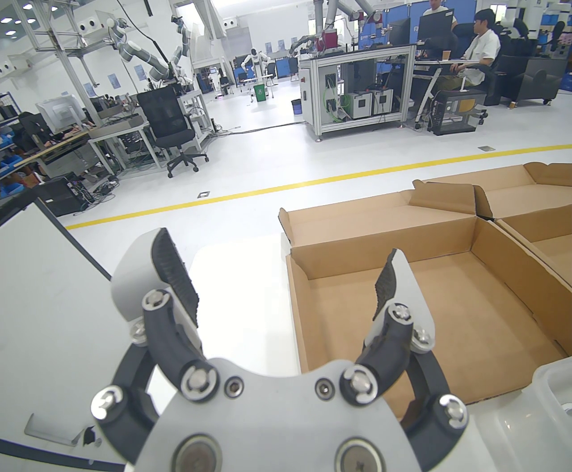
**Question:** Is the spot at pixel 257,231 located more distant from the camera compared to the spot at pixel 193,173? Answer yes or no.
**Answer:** No

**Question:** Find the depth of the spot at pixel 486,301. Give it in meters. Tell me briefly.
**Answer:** Maybe 0.28 metres.

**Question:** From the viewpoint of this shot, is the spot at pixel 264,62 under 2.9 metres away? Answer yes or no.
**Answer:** No

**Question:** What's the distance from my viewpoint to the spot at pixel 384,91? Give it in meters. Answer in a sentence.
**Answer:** I'd estimate 2.63 metres.

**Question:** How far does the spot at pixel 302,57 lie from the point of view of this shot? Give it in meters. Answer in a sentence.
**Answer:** I'd estimate 2.95 metres.

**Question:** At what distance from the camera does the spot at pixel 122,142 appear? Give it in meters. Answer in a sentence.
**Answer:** I'd estimate 3.34 metres.

